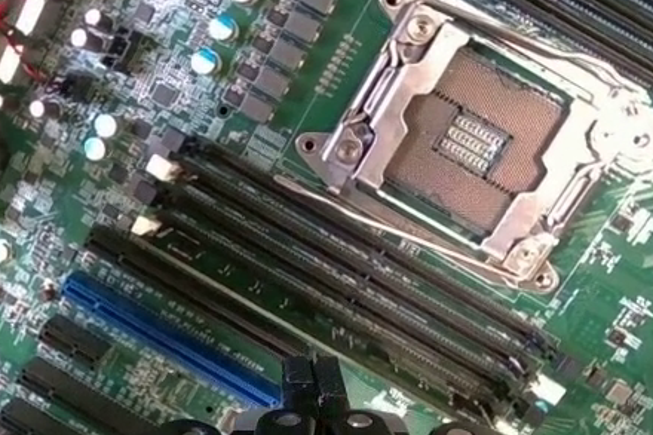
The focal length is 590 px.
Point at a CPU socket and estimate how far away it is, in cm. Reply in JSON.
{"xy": [474, 137], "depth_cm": 19.7}
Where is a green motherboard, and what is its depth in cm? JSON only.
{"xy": [640, 314], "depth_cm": 19.9}
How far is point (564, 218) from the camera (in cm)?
19.3
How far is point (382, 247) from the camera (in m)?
0.20
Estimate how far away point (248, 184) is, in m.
0.20
